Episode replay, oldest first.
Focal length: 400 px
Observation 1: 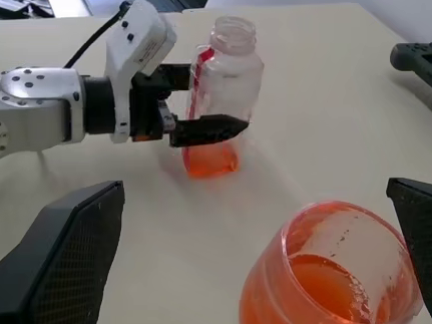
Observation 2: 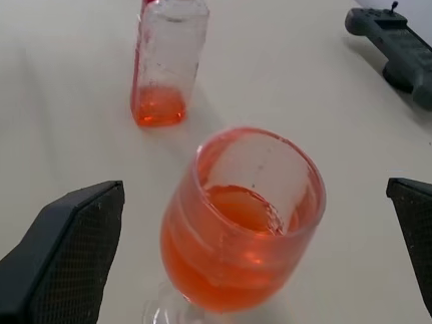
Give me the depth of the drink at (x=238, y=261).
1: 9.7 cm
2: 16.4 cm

2: 16.4 cm

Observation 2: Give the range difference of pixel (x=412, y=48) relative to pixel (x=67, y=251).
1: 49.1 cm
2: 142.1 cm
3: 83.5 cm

1: 49.1 cm

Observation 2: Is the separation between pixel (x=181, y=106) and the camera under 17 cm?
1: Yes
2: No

2: No

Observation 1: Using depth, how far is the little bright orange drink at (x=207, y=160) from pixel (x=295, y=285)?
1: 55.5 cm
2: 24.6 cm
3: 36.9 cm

2: 24.6 cm

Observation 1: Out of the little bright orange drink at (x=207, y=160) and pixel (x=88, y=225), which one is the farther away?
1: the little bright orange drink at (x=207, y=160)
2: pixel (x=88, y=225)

1: the little bright orange drink at (x=207, y=160)

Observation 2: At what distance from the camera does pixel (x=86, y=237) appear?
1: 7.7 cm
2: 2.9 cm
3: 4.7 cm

1: 7.7 cm

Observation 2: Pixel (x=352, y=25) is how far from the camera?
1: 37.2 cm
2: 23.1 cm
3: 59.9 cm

3: 59.9 cm

